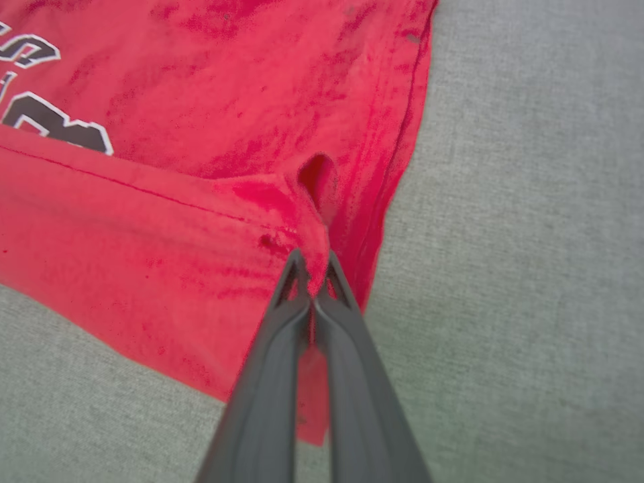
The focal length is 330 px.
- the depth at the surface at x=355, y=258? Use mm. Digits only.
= 138
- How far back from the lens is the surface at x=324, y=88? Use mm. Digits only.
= 164
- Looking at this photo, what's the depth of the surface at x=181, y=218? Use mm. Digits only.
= 143
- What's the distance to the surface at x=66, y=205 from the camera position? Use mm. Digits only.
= 150
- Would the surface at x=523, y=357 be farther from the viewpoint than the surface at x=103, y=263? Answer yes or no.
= no
